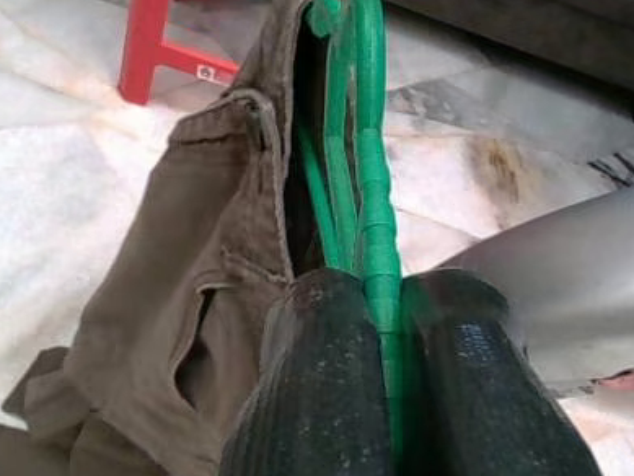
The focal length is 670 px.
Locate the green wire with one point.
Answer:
[372,111]

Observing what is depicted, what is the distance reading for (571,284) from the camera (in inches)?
11.87

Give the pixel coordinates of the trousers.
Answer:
(193, 338)

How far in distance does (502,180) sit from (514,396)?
3.889 ft

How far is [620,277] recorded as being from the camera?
0.29 meters

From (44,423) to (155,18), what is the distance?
0.60m

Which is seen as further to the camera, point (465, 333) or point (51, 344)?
point (51, 344)

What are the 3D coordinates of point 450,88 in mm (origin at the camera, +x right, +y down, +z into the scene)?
(266, -296, 1304)

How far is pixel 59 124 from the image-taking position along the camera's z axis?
3.447 ft

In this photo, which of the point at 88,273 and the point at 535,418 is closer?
the point at 535,418

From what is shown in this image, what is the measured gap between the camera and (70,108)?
1075 mm

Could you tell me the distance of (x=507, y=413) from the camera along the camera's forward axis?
0.06 m

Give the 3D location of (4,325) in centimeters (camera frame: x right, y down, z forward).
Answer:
(-40.0, 11.2, 83.9)

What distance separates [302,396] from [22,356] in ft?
2.81

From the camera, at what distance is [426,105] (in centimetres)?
125.8

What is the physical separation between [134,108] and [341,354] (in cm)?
112.0

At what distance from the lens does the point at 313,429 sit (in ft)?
0.20

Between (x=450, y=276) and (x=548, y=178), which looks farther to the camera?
(x=548, y=178)

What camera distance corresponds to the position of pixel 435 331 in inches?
2.85
